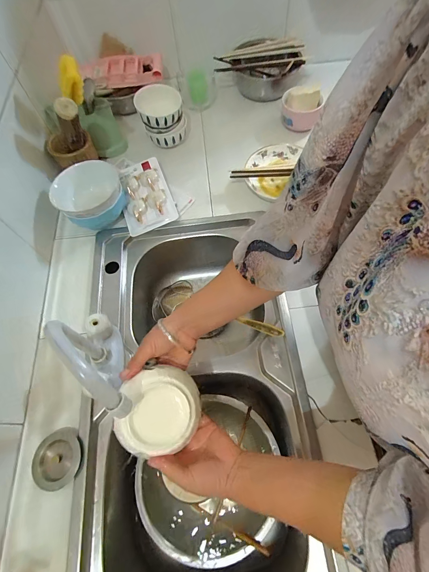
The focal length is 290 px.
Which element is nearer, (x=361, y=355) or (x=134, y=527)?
(x=361, y=355)

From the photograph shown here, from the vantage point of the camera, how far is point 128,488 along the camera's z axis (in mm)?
574

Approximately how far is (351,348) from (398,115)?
18.8 centimetres

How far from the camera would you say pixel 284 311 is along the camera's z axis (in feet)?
1.783

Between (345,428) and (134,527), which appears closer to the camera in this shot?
(345,428)

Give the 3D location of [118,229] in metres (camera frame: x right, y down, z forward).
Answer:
(-0.221, -0.128, 0.690)

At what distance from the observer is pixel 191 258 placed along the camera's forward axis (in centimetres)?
74.2

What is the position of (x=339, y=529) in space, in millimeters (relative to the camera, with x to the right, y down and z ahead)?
(121, 234, 258)

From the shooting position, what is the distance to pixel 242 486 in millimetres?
328

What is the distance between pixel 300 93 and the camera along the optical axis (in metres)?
0.756

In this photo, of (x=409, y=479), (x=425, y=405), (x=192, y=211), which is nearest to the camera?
(x=425, y=405)

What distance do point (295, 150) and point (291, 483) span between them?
27.71 inches

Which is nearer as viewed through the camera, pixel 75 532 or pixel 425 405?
pixel 425 405

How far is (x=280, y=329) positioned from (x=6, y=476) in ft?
1.653

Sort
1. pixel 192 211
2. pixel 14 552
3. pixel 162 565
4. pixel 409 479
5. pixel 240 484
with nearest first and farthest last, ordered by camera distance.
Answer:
1. pixel 409 479
2. pixel 240 484
3. pixel 14 552
4. pixel 162 565
5. pixel 192 211

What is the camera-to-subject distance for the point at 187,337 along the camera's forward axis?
41.8cm

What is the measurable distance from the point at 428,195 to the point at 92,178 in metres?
0.673

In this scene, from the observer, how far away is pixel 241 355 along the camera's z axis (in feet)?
1.794

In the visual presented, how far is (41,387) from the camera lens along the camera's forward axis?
57.6 cm

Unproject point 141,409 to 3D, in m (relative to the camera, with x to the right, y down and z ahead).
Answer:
(-0.087, 0.153, 0.351)

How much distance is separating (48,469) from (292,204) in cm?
54.0

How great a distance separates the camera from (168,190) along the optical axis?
702 mm
